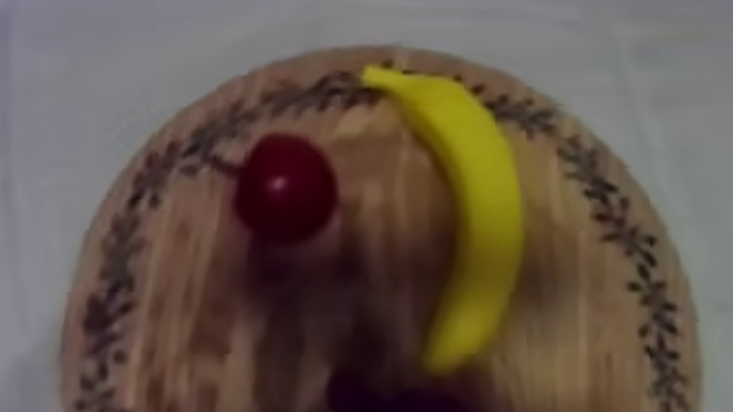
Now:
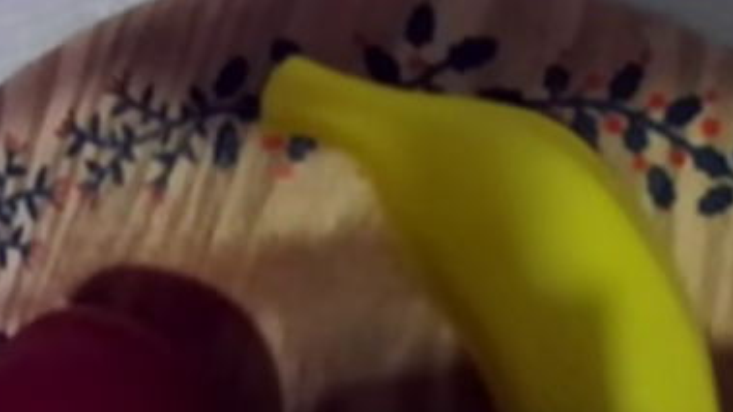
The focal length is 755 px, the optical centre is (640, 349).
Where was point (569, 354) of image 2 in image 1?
[443, 146]
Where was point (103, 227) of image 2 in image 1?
[274, 129]
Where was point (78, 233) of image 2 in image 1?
[264, 130]
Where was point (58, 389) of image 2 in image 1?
[285, 143]
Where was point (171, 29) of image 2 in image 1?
[302, 65]
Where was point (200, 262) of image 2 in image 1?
[312, 141]
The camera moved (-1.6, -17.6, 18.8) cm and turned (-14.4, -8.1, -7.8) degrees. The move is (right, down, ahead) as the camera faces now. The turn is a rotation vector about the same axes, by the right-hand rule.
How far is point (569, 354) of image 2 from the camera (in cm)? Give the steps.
Same point in image 1: (443, 146)
Lens distortion: too large to triangulate
Depth ≈ 10.4 cm
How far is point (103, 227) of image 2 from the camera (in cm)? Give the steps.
Same point in image 1: (274, 129)
Lens distortion: too large to triangulate
Depth ≈ 10.1 cm
